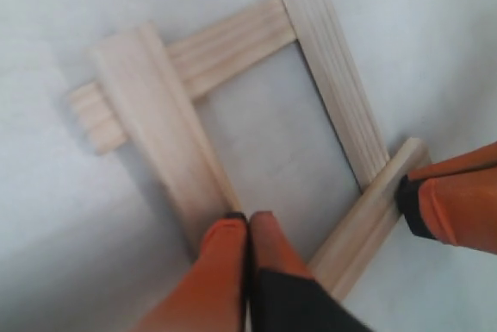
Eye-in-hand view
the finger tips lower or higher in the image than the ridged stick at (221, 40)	lower
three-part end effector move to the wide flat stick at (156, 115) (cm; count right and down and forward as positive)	[-2, -4, 0]
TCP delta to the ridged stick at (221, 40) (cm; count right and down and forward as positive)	[-1, -5, 3]
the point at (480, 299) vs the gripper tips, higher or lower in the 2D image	lower
